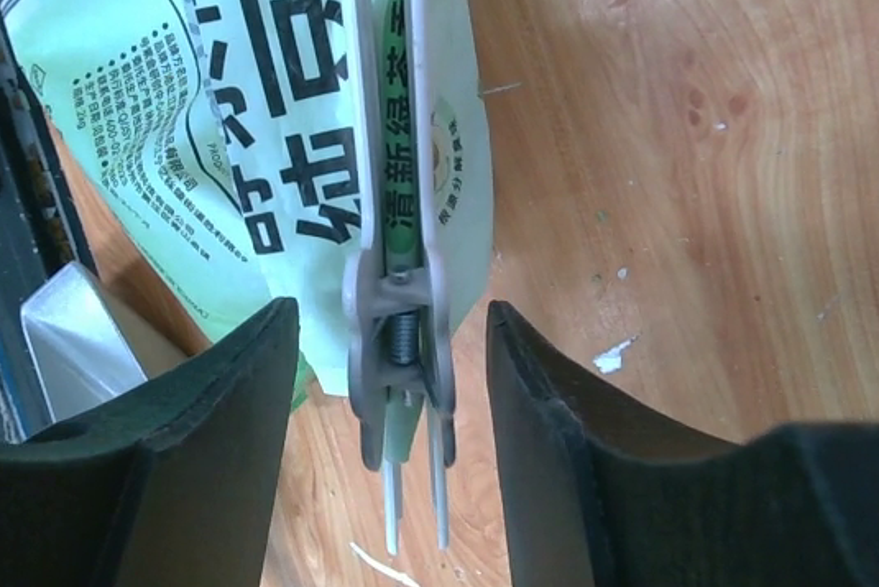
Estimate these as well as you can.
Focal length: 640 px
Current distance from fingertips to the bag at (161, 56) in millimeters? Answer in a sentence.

From the fingertips, the distance to the bag at (161, 56) comes to 95 millimetres.

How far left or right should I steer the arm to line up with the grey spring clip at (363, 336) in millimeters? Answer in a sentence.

The lateral shift required before the jaws line up with the grey spring clip at (363, 336) is 5 millimetres left.

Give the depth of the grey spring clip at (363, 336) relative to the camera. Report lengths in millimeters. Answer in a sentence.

The camera sees the grey spring clip at (363, 336) at a depth of 131 millimetres.

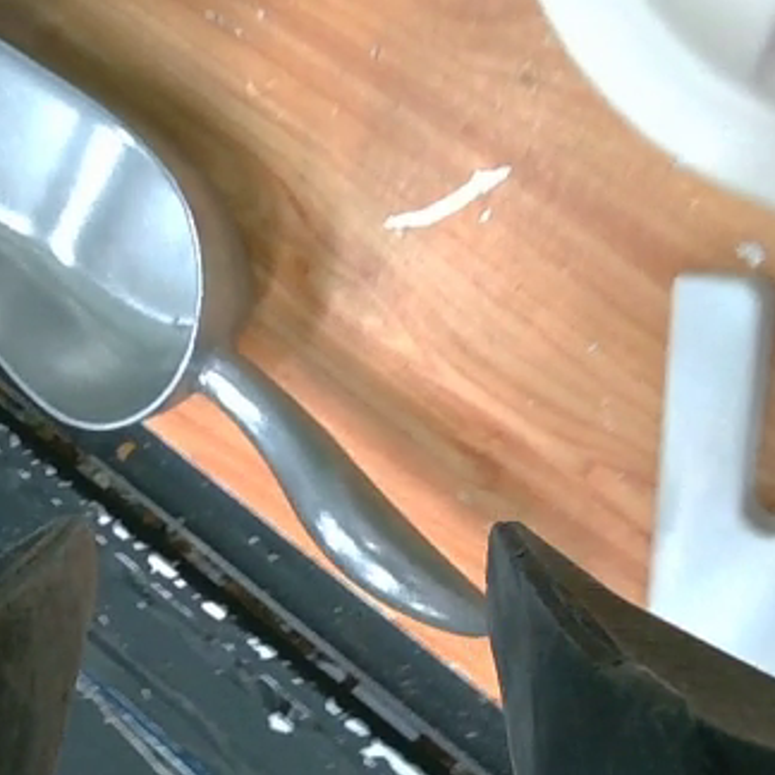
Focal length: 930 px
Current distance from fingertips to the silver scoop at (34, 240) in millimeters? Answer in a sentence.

From the fingertips, the distance to the silver scoop at (34, 240) comes to 162 millimetres.

